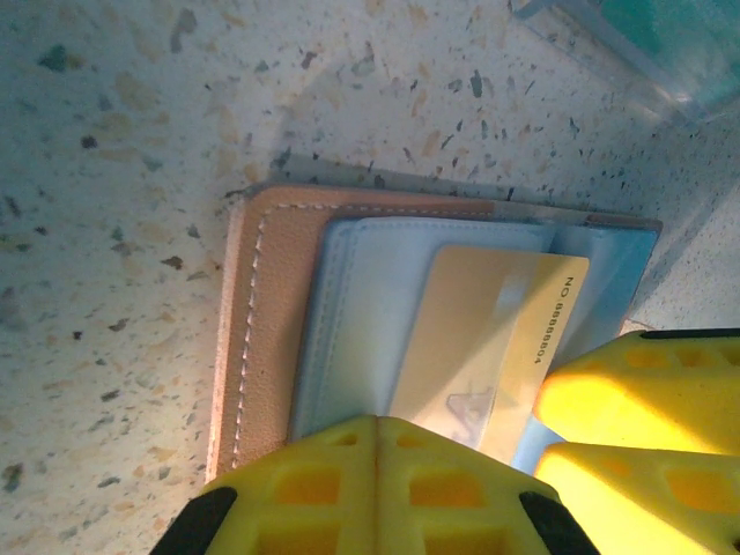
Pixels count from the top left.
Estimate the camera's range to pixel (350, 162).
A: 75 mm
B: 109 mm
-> A
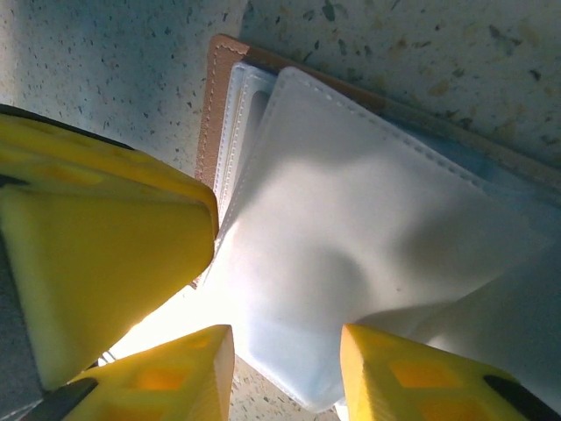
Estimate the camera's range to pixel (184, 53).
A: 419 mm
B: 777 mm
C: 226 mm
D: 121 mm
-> D
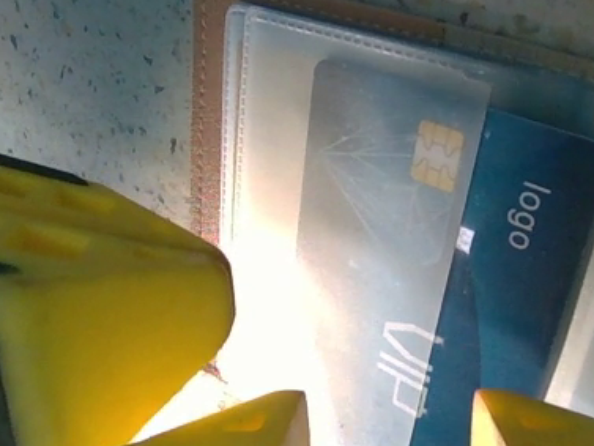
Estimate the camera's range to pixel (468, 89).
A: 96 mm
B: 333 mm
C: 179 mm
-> A
